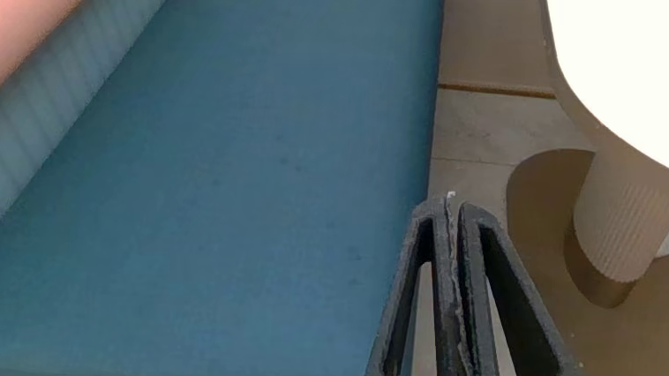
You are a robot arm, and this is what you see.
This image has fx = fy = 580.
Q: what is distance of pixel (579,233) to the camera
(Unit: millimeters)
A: Its depth is about 1137 millimeters.
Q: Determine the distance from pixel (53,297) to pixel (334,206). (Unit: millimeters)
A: Straight line: 333 millimeters.
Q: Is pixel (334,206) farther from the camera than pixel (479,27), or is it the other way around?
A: Looks like pixel (479,27).
